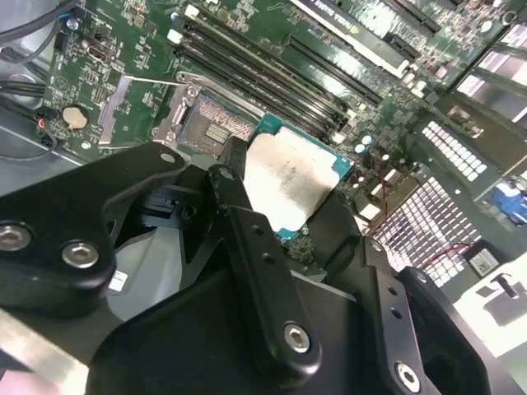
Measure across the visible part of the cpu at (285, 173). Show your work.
Real size ~ 4.4 cm
Endpoints: (248, 143), (321, 203)
Size in pixels = sqrt((321 - 248)**2 + (203 - 143)**2) = 94 px
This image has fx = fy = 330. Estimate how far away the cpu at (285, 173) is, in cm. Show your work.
Distance = focal length * real size / size in pixels = 330 * 4.4 / 94 = 15.4 cm
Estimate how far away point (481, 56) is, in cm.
24.9
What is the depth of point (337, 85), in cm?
26.3
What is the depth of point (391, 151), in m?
0.295
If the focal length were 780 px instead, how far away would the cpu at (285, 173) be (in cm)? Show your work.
Distance = focal length * real size / size in pixels = 780 * 4.4 / 94 = 36.5 cm
